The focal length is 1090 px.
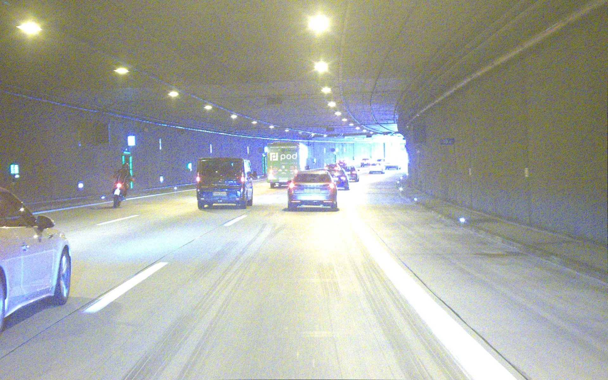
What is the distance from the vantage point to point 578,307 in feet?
39.7

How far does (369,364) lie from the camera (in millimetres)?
8419

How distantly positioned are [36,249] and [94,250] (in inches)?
382

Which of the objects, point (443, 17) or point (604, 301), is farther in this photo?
point (443, 17)

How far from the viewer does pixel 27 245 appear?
33.5ft

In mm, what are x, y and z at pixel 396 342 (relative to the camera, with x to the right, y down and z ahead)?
(850, 1397, 9771)

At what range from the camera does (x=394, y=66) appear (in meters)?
39.7

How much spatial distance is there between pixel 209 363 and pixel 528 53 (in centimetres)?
1682

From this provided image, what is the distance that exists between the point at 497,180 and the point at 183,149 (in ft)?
148

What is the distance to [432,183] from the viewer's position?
5698 centimetres

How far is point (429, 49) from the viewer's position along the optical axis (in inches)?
1354

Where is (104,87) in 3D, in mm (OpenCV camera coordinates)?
(-8270, -4109, 45438)

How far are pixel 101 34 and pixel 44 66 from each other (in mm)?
8593

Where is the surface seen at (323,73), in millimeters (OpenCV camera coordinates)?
(844, -4347, 42232)

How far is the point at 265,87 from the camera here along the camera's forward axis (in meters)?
48.6

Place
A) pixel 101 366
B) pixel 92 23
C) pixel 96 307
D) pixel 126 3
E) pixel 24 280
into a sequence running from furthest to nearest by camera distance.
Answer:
pixel 92 23 > pixel 126 3 > pixel 96 307 > pixel 24 280 > pixel 101 366

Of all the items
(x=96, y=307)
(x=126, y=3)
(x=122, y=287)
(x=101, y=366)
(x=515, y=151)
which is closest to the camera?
(x=101, y=366)

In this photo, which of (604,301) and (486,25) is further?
(486,25)

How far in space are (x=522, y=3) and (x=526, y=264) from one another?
8851mm

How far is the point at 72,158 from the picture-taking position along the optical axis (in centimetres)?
4690

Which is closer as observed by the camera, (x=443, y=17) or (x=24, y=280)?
(x=24, y=280)

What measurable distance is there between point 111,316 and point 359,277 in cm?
497

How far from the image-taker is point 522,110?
2649 cm
